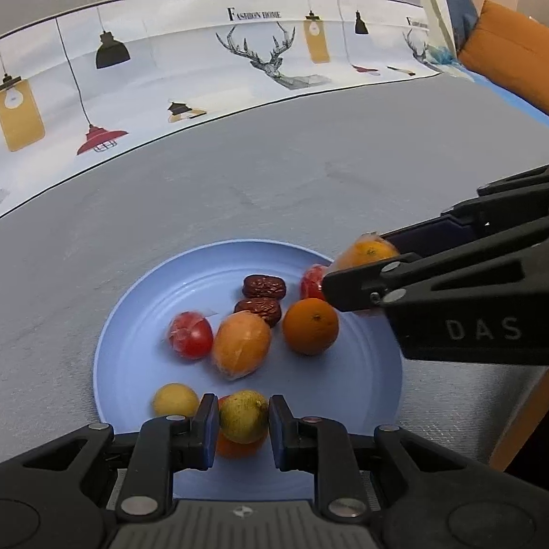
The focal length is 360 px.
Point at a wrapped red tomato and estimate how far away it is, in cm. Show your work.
Location: (190, 335)
Endpoints: (185, 312), (195, 360)
Apparent size = sqrt((195 - 185)^2 + (360 - 312)^2) = 49 px
Real size ≈ 3.2 cm
Depth = focal length * real size / apparent size = 360 * 3.2 / 49 = 23.5 cm
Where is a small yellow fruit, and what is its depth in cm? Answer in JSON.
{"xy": [175, 402], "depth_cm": 19.8}
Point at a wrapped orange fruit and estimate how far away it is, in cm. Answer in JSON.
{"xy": [242, 345], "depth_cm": 21.1}
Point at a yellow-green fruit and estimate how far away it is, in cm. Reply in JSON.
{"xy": [243, 414], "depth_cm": 14.5}
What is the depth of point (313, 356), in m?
0.24
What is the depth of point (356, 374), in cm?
22.6
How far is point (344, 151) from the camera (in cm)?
40.3
